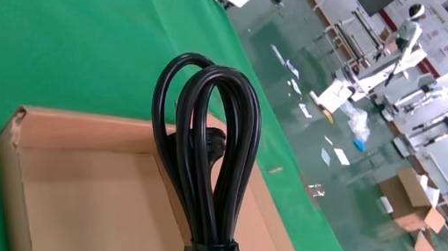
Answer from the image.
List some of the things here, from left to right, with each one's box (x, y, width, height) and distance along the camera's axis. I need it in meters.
clear plastic bag: [340, 101, 30, 42], 4.303 m
open brown cardboard box: [379, 168, 66, 65], 3.368 m

